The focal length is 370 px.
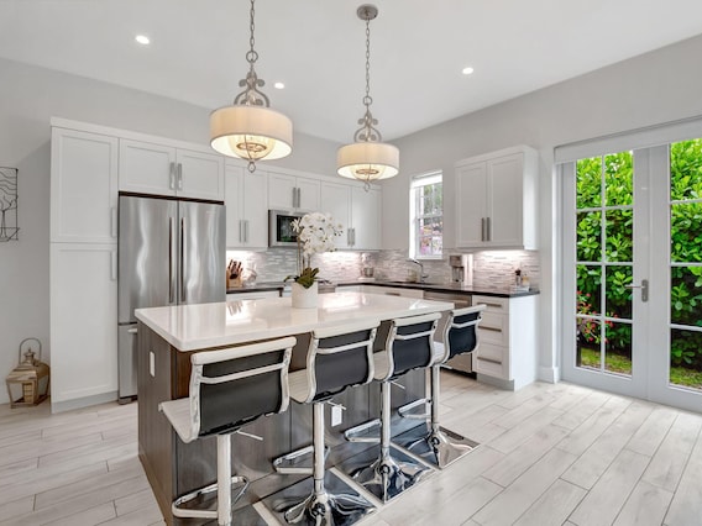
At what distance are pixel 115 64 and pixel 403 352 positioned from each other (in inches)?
146

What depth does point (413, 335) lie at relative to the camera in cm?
216

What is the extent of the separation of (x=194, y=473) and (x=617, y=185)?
4.28 m

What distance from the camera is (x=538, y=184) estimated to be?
13.4 feet

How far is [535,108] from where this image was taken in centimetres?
409

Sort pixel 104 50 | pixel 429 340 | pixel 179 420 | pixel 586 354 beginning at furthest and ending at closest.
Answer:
pixel 586 354 → pixel 104 50 → pixel 429 340 → pixel 179 420

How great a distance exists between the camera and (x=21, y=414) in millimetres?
3103

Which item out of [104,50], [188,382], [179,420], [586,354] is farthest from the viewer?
[586,354]

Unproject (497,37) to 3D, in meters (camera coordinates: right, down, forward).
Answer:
(1.21, -1.86, 3.06)

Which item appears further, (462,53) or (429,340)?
(462,53)

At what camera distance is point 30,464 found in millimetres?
2346

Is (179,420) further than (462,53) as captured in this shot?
No

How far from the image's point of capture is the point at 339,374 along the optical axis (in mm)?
1827

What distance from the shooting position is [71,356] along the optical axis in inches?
125

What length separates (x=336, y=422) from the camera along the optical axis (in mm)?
2524

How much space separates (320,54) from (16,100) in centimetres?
285

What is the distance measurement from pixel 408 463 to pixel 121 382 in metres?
2.67

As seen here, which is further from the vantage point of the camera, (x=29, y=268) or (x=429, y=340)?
(x=29, y=268)

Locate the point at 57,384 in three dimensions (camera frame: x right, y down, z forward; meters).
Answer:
(-2.51, 1.04, 3.12)

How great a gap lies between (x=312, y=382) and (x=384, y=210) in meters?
4.44

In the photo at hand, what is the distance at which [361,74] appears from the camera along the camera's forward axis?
12.0 ft

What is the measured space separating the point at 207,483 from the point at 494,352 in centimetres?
297

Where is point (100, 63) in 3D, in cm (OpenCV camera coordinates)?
(-235, -187, 342)
